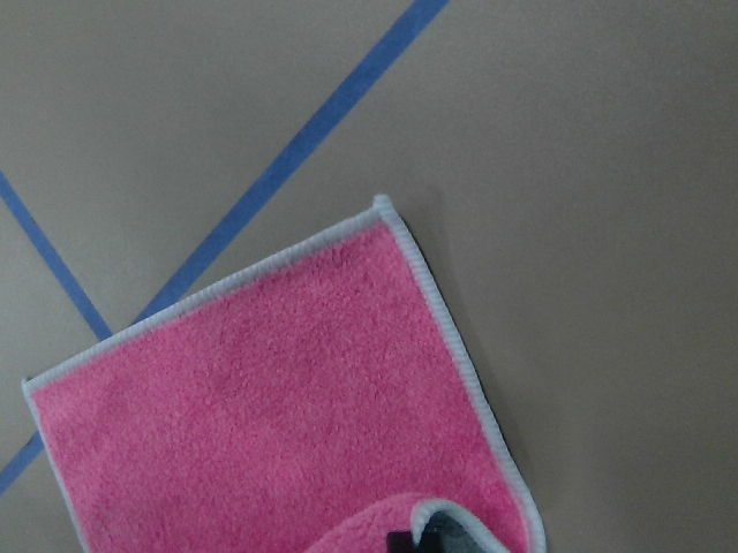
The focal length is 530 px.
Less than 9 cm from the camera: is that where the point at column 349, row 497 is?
No.
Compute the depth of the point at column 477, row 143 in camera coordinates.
19.2 cm.
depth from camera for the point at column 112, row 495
28.1 cm.
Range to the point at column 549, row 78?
18.1 cm.
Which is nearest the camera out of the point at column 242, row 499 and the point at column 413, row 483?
The point at column 413, row 483.
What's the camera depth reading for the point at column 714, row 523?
17.7 cm.
